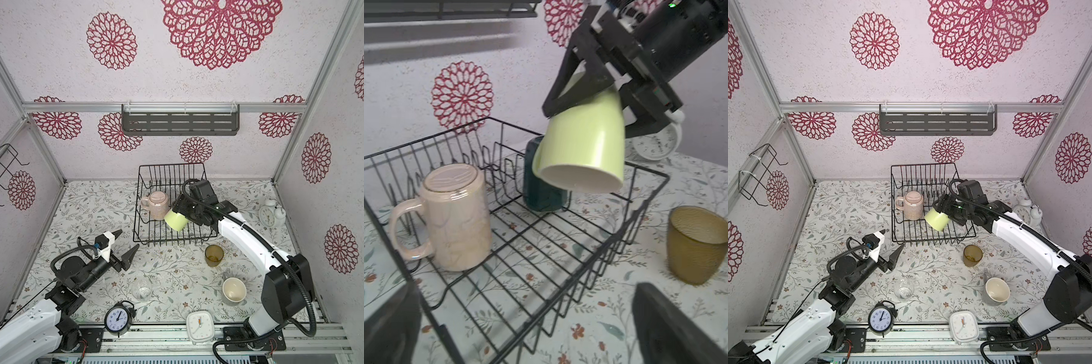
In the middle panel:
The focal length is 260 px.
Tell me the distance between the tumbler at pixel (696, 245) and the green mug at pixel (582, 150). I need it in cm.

21.2 cm

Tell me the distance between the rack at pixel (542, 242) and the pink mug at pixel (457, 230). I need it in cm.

16.1 cm

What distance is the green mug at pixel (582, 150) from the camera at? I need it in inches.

8.9 in

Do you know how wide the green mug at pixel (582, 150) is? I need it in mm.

76 mm

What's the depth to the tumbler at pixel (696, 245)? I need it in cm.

31.5 cm

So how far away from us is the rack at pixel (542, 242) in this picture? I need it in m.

0.436 m

